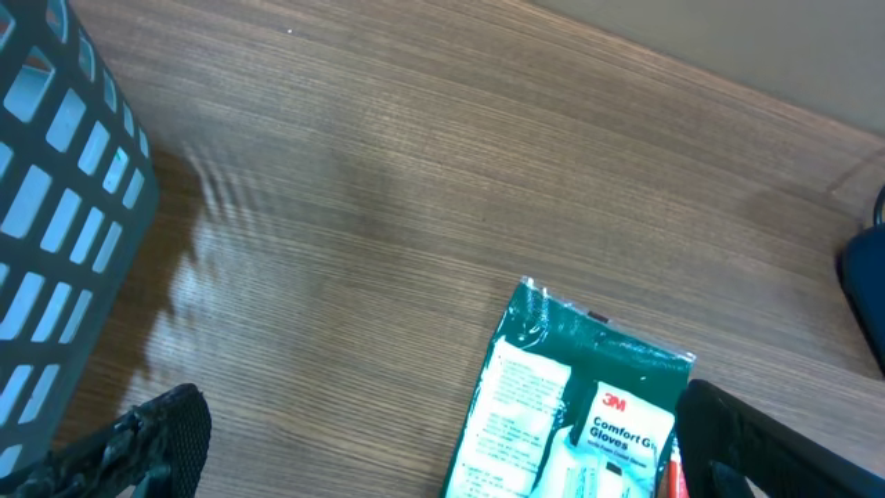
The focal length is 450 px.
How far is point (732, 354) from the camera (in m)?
0.333
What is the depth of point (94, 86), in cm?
19.2
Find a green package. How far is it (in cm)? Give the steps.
Position in the image: (567, 433)
Edges: (477, 384), (669, 447)
Size in the image = √((669 − 477)² + (447 − 384)²) = 202 px
Physical size ≈ 13.2 cm
Depth = focal length × physical size / size in the image = 450 × 13.2 / 202 = 29.4 cm
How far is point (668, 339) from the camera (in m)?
0.327
